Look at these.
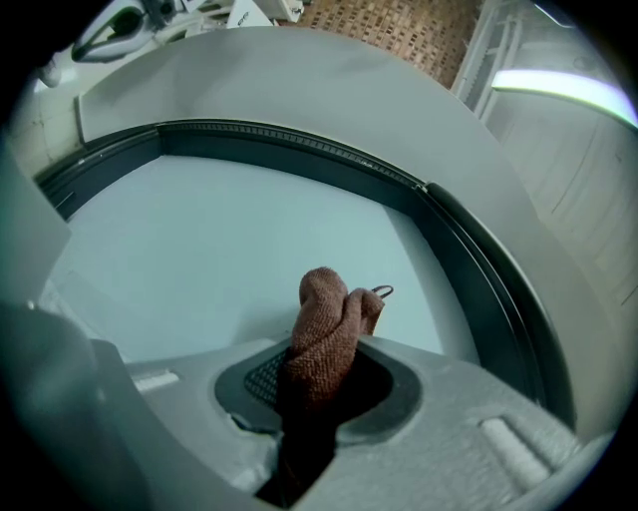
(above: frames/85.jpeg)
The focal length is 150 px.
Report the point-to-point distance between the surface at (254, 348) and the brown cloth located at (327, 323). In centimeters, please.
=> 4.2
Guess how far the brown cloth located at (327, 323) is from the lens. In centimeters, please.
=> 8.0
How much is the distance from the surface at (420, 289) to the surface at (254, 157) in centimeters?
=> 42.6
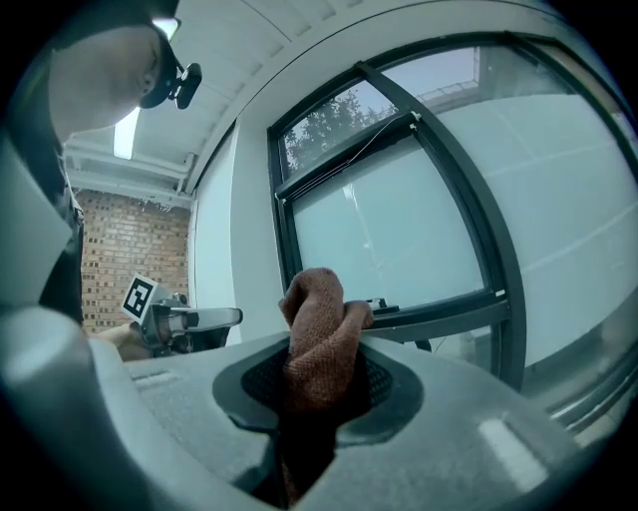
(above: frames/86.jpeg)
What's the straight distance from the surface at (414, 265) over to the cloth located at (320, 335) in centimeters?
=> 60.4
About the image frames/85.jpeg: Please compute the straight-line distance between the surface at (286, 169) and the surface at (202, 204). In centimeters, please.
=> 21.7
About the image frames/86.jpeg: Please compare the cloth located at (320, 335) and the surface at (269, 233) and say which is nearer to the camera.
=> cloth located at (320, 335)
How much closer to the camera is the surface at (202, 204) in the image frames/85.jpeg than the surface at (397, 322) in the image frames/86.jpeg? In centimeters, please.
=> 32.2
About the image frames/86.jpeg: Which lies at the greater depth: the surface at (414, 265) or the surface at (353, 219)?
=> surface at (353, 219)
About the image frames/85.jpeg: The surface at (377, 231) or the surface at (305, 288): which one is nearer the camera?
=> surface at (305, 288)
